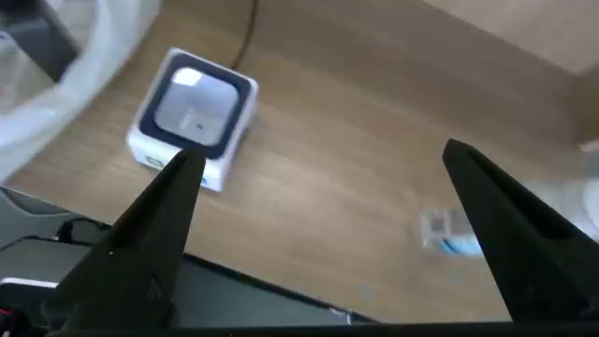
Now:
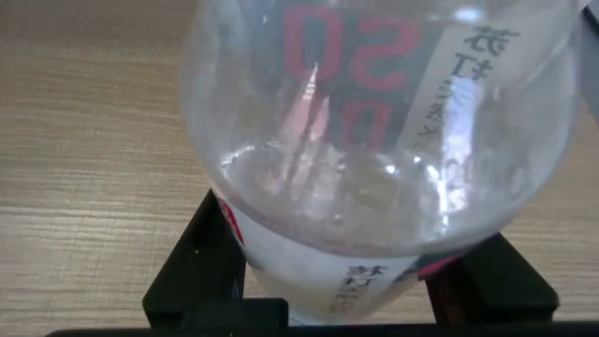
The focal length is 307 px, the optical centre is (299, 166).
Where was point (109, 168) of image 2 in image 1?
[325, 164]
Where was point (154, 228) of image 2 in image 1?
[342, 202]
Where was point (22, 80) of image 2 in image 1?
[287, 99]
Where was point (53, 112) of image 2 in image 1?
[301, 124]
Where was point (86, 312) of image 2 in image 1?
[312, 230]
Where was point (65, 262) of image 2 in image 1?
[305, 205]
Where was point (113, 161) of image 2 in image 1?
[327, 161]
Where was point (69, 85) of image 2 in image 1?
[308, 109]
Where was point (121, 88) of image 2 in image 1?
[333, 118]
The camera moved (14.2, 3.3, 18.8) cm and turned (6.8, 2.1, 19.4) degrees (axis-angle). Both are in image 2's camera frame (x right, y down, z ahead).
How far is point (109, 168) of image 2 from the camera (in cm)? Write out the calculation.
Match in image 1: (325, 164)
Lens distortion: small
Corrected for the turn = (325, 164) rotated by (-6.8, -2.1, -19.4) degrees = (318, 193)
Disparity in x = 318 - 109 = 209 px
Pixels from centre = 318 - 299 = 19 px
Depth = (focal length * move right - pixels from centre * move ahead) / disparity = (307 * 14.2 - 19 * 18.8) / 209 = (4359.4 - 357.2) / 209 = 4002.2 / 209 = 19.1 cm
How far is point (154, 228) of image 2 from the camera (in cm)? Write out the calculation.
Match in image 1: (342, 202)
Lens distortion: small
Corrected for the turn = (342, 202) rotated by (-6.8, -2.1, -19.4) degrees = (347, 224)
Disparity in x = 347 - 154 = 193 px
Pixels from centre = 347 - 299 = 48 px
Depth = (focal length * move right - pixels from centre * move ahead) / disparity = (307 * 14.2 - 48 * 18.8) / 193 = (4359.4 - 902.4) / 193 = 3457 / 193 = 17.9 cm
